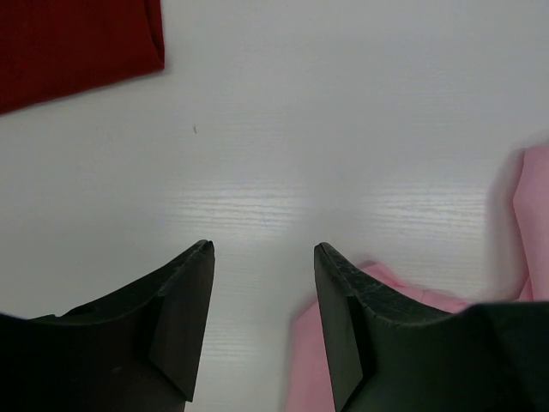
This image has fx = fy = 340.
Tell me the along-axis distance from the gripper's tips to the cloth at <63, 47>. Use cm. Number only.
21.5
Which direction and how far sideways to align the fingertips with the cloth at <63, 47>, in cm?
left 18.1
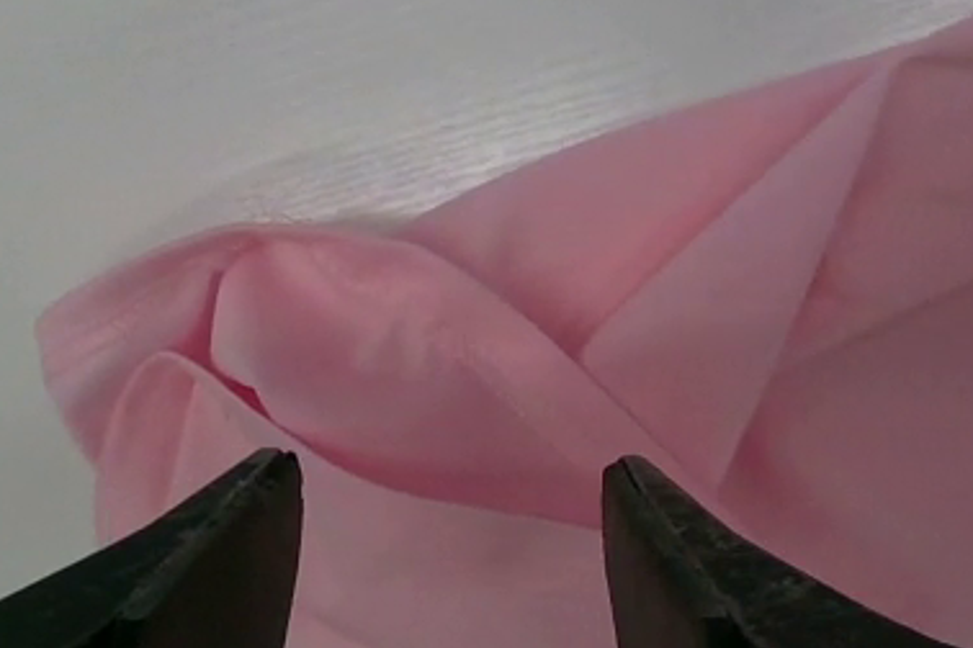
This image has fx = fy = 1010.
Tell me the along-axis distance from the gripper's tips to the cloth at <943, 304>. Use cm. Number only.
7.3
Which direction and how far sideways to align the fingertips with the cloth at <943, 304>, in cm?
right 11.2
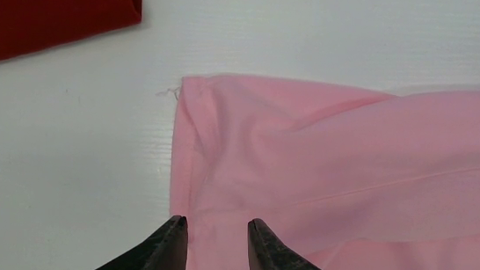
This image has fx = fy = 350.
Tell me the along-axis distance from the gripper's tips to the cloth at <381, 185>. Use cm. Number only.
7.5
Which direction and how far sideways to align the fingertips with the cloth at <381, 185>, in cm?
right 11.6
